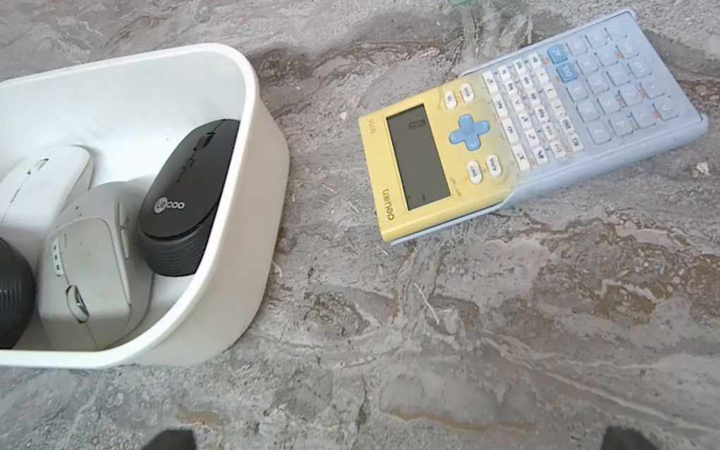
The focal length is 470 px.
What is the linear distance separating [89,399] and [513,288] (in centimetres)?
24.2

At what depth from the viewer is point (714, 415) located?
0.180 metres

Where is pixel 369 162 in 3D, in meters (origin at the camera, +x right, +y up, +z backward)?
(0.006, 0.034, -0.266)

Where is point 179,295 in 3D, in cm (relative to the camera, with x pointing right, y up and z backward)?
(-10.3, -3.6, -29.0)

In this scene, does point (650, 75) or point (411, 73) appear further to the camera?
point (411, 73)

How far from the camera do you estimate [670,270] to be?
20.3 centimetres

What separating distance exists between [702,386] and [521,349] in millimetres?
72

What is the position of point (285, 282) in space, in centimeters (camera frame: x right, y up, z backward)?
(-4.1, -2.9, -27.4)

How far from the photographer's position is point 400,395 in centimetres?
22.8

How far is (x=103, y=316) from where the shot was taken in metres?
0.274

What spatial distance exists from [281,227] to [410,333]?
102 millimetres

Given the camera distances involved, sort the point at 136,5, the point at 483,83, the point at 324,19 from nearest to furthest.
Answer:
the point at 483,83, the point at 324,19, the point at 136,5

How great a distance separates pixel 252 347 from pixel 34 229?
165mm

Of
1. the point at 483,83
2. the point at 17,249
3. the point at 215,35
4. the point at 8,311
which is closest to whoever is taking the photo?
the point at 483,83

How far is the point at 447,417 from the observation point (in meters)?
0.216

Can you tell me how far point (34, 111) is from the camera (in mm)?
337

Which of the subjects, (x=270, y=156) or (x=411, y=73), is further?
(x=411, y=73)

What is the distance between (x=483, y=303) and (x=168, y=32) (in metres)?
0.350

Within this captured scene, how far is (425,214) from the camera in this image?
24.2 cm

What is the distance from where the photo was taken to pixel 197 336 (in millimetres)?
228

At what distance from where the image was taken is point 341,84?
318 mm

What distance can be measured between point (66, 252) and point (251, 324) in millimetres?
110

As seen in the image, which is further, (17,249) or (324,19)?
(324,19)
